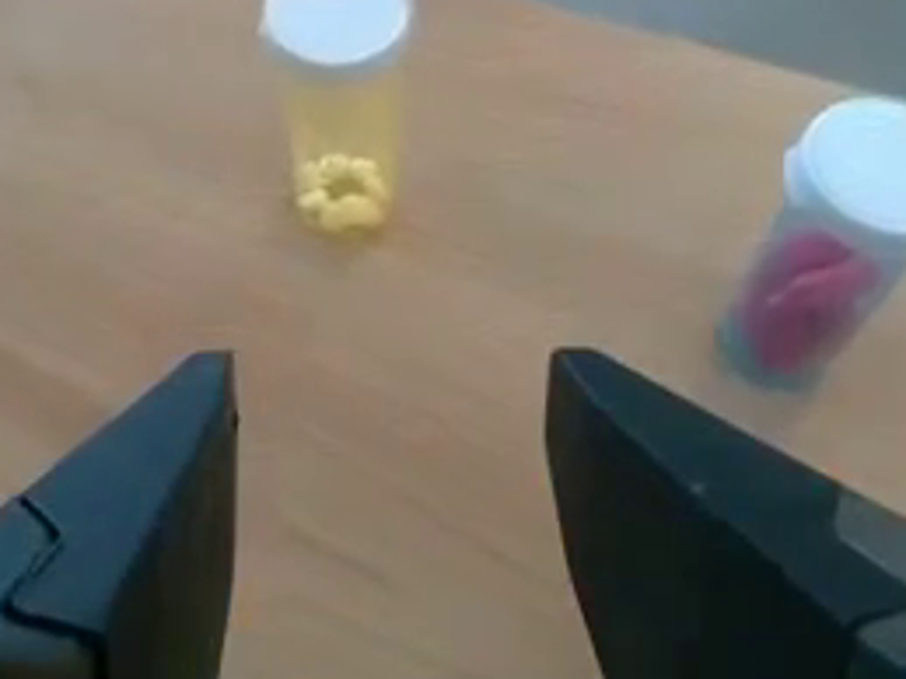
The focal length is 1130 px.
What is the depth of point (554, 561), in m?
0.21
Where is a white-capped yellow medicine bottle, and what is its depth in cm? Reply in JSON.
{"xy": [337, 1], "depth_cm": 20.5}
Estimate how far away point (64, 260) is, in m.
0.25
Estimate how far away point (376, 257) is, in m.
0.25
